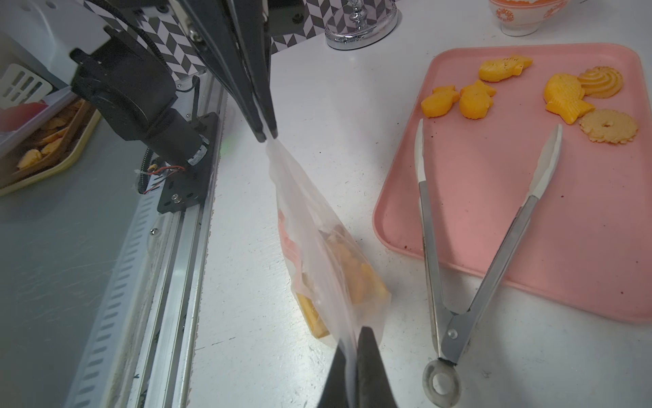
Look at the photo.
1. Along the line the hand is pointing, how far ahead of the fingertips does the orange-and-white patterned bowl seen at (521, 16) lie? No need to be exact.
Approximately 33 cm.
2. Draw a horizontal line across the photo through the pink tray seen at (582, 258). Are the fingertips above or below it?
Below.
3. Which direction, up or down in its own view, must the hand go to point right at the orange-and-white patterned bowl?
Up.
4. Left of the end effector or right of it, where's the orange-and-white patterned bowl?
Right.
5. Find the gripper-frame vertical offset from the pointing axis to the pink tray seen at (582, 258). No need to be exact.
2 cm down.
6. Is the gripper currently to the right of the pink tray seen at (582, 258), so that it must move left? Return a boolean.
False
